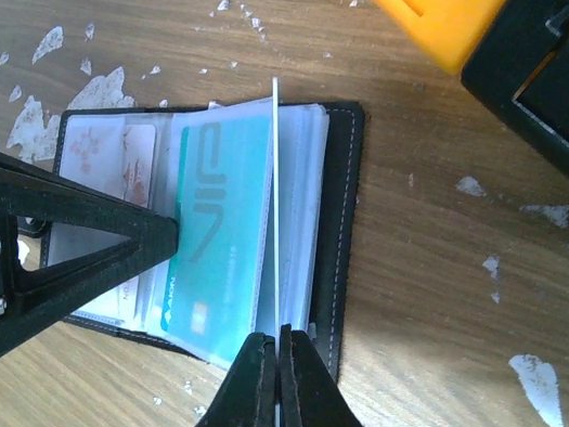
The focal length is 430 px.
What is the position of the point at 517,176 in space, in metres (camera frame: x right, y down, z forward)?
(0.073, -0.012, 0.133)

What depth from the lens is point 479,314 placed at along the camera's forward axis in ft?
0.440

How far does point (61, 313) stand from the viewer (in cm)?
14.8

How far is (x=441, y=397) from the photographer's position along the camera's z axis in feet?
0.449

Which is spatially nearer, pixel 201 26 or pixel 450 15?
pixel 450 15

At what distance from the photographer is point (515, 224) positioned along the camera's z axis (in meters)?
0.132

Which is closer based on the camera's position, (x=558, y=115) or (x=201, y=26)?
(x=558, y=115)

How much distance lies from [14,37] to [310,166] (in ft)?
0.696

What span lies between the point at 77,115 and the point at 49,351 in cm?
12.0

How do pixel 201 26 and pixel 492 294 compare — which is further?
pixel 201 26

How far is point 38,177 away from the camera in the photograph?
0.492 feet

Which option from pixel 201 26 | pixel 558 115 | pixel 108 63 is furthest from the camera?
pixel 108 63

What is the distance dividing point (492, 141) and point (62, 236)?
190 mm

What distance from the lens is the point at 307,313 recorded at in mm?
150

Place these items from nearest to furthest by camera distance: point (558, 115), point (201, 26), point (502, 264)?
point (558, 115) → point (502, 264) → point (201, 26)

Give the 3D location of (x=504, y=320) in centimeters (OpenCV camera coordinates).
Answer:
(6.8, 3.3, 13.1)

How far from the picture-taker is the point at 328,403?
63 millimetres

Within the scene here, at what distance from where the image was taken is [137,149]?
0.606ft

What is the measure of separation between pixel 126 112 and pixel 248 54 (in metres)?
0.069

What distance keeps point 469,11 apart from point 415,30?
1.7cm

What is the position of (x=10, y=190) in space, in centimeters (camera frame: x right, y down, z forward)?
(-8.5, -0.7, 12.8)

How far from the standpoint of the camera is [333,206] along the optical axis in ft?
0.509

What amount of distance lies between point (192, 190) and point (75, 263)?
5.4 cm
